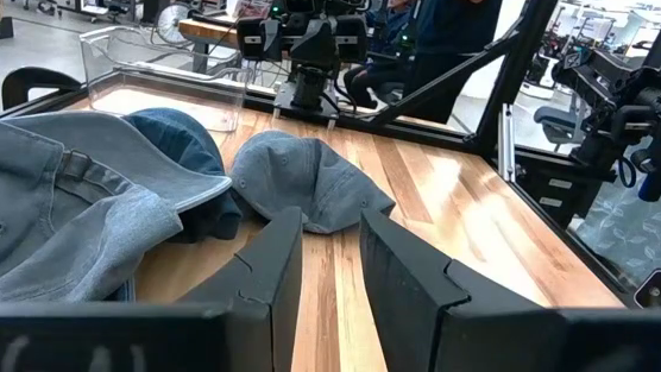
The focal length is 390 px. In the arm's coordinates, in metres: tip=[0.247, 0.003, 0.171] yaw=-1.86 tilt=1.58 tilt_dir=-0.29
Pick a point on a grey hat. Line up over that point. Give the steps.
Grey hat: pixel (291, 171)
Going straight down, the gripper lands: below the image
Error right in the image ≈ -0.004 m
Error up in the image ≈ 0.299 m
Image right, in the arm's axes = (cos(yaw), sin(yaw)) = (cos(-1.86), sin(-1.86)) = (-0.285, -0.958)
Image up, in the arm's axes = (-sin(yaw), cos(yaw)) = (0.958, -0.285)
Move = error right × image right + error up × image up = -0.004 × (-0.285, -0.958) + 0.299 × (0.958, -0.285) = (0.288, -0.081) m
Target = tip + move = (0.247, 0.003) + (0.288, -0.081) = (0.535, -0.078) m
Length of the move = √(0.288² + (-0.081)²) = 0.299 m
Lined up already (within 0.02 m)? 0.299 ≥ 0.02, so no
